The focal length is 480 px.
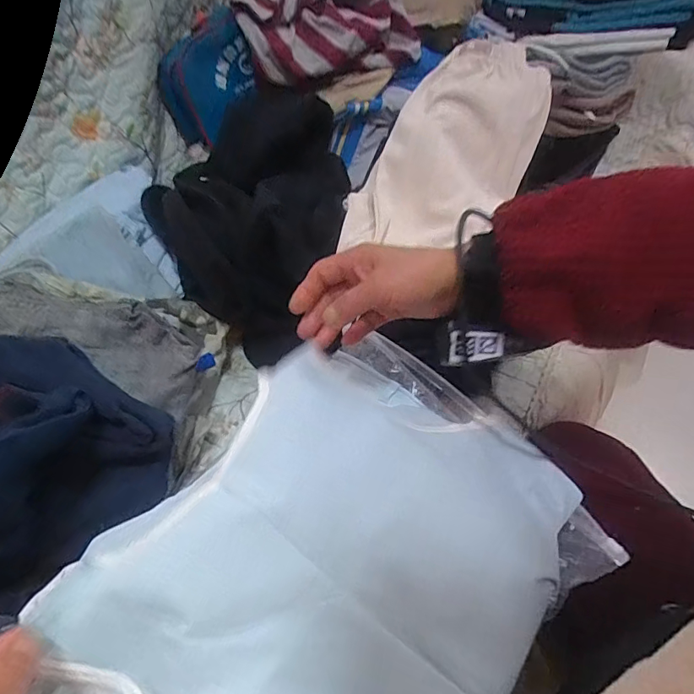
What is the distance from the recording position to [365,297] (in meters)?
0.345

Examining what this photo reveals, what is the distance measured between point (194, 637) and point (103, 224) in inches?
19.85

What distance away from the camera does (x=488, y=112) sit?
59.8 cm

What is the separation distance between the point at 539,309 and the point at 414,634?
21.5cm

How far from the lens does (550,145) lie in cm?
77.2

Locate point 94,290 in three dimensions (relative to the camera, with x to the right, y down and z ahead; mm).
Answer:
(-298, -67, 562)

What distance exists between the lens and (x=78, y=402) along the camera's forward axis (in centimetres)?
39.9

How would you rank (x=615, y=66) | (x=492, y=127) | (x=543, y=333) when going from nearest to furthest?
(x=543, y=333) → (x=492, y=127) → (x=615, y=66)

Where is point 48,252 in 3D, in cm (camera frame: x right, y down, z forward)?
(-36.4, -11.6, 57.8)

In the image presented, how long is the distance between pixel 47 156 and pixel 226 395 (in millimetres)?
433

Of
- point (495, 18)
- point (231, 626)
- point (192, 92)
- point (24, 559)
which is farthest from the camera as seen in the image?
point (495, 18)

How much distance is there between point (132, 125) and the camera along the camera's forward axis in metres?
0.720

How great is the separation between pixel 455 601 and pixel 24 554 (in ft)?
1.075

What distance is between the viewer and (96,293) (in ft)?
1.842

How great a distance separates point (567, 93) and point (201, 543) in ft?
2.609

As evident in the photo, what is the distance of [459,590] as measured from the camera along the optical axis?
0.308m

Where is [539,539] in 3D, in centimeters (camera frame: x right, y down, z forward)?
(13.5, 13.6, 34.1)

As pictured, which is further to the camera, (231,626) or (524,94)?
(524,94)

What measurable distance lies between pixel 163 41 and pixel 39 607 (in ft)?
2.524

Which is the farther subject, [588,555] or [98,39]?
[98,39]

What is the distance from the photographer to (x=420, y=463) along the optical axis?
0.349 metres

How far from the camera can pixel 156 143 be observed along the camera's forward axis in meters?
0.760

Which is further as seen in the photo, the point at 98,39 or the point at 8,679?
the point at 98,39
